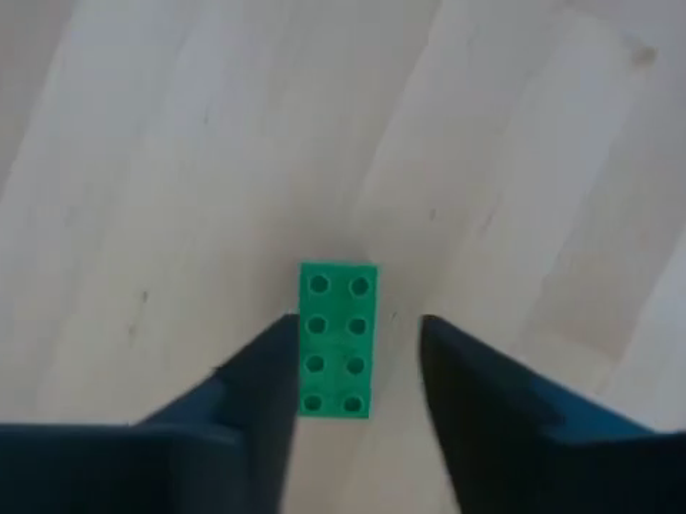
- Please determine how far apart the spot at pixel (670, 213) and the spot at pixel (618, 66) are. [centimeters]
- 8 cm
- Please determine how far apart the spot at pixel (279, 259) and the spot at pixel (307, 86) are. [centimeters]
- 8 cm
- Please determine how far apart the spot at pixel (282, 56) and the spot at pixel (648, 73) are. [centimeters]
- 17 cm
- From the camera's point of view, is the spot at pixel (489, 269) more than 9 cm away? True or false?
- True
